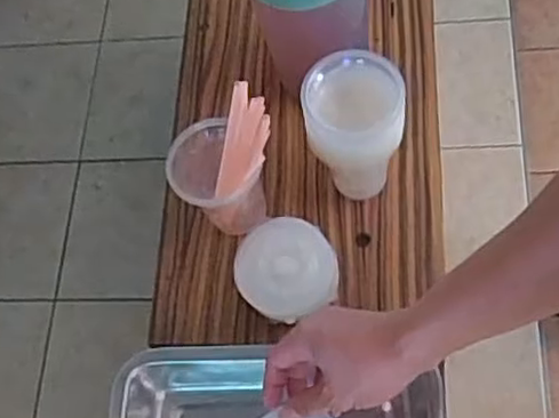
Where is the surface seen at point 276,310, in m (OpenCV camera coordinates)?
(-0.003, 0.096, 0.719)

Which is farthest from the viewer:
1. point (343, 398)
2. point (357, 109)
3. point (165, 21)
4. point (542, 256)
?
point (165, 21)

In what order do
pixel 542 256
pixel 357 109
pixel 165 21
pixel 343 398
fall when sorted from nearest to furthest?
1. pixel 542 256
2. pixel 343 398
3. pixel 357 109
4. pixel 165 21

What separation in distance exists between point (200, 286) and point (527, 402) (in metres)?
0.750

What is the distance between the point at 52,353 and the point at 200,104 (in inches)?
28.39

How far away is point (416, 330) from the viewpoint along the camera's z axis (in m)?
0.509

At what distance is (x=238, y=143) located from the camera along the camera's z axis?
697 mm

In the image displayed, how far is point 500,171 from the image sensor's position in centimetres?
138.3

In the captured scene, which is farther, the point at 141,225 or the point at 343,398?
the point at 141,225

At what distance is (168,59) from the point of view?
1.620 meters

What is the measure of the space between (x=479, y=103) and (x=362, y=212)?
0.746 m

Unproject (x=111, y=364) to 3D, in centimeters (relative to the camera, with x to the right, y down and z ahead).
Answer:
(-29.6, 27.6, 135.0)

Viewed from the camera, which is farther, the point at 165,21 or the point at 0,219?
the point at 165,21

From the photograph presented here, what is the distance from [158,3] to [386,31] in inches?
37.40

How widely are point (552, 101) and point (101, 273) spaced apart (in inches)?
37.72

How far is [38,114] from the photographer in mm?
1586

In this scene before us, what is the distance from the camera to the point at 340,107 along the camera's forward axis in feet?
2.148

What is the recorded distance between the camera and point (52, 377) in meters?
1.371

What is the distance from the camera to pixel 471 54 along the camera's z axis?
147.4cm

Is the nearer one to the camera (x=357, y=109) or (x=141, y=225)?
(x=357, y=109)

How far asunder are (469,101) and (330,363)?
3.278 ft

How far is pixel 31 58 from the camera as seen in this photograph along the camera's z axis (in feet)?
5.436

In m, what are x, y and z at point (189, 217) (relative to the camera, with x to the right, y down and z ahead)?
(-0.093, 0.009, 0.785)
